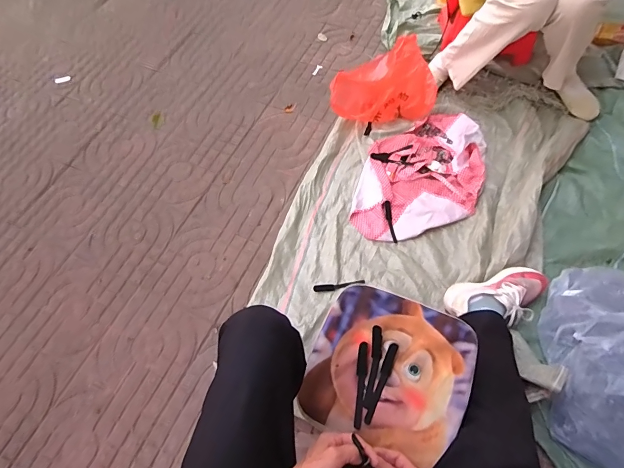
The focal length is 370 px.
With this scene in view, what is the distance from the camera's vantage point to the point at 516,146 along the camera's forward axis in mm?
1115

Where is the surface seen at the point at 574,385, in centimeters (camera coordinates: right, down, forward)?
(53.4, 30.9, 75.1)

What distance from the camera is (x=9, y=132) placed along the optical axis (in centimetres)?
133.8

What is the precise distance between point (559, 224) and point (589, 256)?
11.2 centimetres

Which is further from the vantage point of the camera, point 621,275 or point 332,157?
point 332,157

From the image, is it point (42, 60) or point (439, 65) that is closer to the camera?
point (439, 65)

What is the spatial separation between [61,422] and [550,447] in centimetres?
110.3

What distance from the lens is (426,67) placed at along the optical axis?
1100 mm

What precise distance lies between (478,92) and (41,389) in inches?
61.33

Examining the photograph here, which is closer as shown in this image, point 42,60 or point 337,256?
point 337,256

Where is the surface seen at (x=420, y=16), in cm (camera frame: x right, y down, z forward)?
(43.9, -87.7, 148.6)

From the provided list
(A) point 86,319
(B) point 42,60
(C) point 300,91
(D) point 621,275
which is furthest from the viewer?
(B) point 42,60

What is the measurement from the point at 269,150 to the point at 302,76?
0.373 meters

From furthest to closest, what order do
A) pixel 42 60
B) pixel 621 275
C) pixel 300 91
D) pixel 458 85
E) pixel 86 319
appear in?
pixel 42 60 → pixel 300 91 → pixel 458 85 → pixel 86 319 → pixel 621 275

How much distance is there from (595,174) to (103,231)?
1471 millimetres

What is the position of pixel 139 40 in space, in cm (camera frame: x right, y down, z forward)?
(-71.4, -80.1, 152.9)

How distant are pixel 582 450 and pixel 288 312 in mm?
682

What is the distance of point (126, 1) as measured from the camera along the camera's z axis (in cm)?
167.5

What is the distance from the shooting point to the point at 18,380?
929 millimetres

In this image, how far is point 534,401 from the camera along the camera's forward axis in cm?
77.2

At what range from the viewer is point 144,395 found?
88.6cm

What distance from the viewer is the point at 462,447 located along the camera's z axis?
1.808 feet

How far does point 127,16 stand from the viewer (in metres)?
1.612
